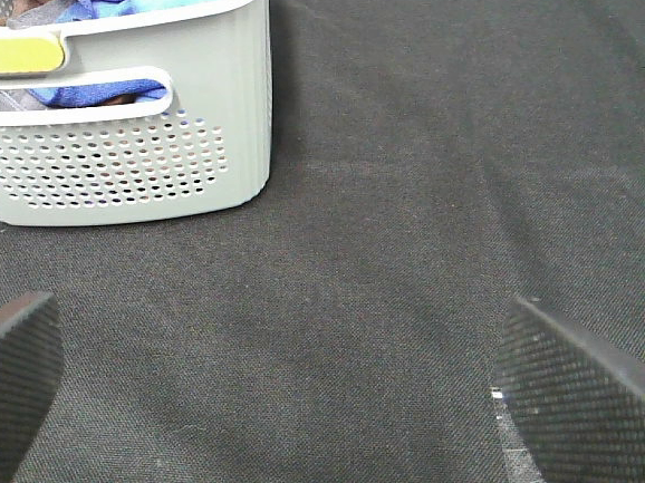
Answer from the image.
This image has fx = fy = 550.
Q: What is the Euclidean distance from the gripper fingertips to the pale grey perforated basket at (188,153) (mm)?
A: 281 millimeters.
